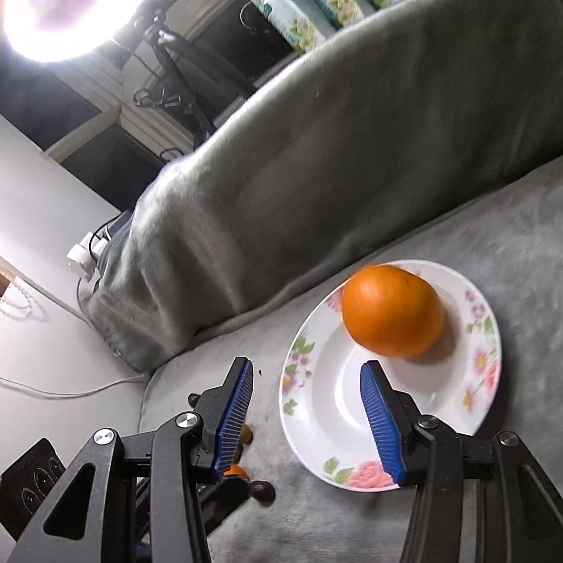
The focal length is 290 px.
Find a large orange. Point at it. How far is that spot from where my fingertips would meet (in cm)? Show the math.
Where the fingertips would meet: at (304, 372), depth ≈ 12.9 cm
Large orange: at (392, 311), depth ≈ 16.4 cm
Forward = object depth - fingertip depth = 16.4 - 12.9 = 3.5 cm
Right of the fingertips ≈ 5.2 cm
Down from the fingertips ≈ -2.6 cm
Distance = √(forward² + right² + down²) = √(3.5² + 5.2² + (-2.6)²) = 6.8 cm
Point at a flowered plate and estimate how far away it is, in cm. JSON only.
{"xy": [452, 382], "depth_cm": 16.4}
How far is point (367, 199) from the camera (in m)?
0.258
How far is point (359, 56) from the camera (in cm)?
15.4
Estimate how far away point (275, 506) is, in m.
0.206
